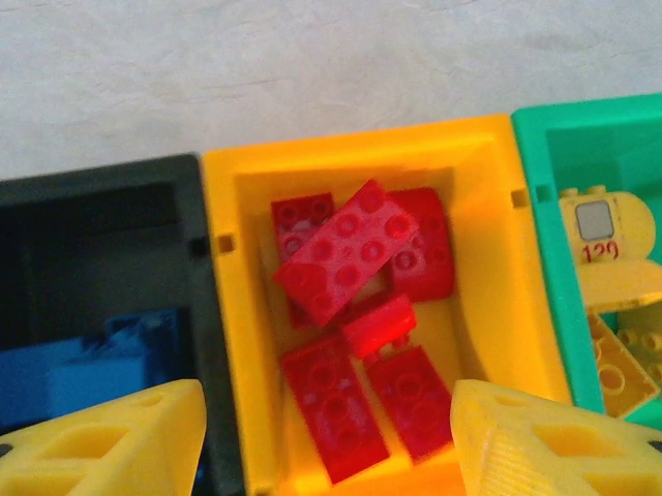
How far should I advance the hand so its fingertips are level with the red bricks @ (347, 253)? 92 millimeters
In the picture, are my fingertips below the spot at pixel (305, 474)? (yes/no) no
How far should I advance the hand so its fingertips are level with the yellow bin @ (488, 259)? 91 millimeters
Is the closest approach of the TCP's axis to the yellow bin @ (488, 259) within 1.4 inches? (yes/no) no
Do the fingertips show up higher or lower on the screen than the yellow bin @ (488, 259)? lower
